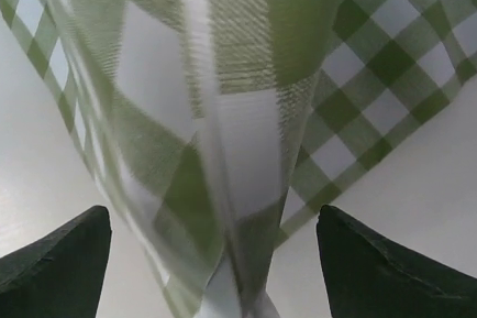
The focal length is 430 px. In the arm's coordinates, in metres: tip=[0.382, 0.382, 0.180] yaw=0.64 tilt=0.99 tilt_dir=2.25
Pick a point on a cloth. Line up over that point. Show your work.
Cloth: pixel (234, 55)
Spot straight below the gripper: (212, 214)
Offset right in the image ≈ 0.008 m
Offset up in the image ≈ 0.025 m
Image right, in the arm's axes = (cos(yaw), sin(yaw)) = (cos(0.64), sin(0.64)) = (0.802, 0.597)
Image up, in the arm's axes = (-sin(yaw), cos(yaw)) = (-0.597, 0.802)
Move = offset right · image right + offset up · image up = 0.008 · (0.802, 0.597) + 0.025 · (-0.597, 0.802) = (-0.009, 0.025) m
Goal = tip + move = (0.382, 0.382) + (-0.009, 0.025) = (0.373, 0.407) m
Length of the move = √((-0.009)² + 0.025²) = 0.027 m
Lined up before moving (within 0.02 m)? 0.027 ≥ 0.02, so no
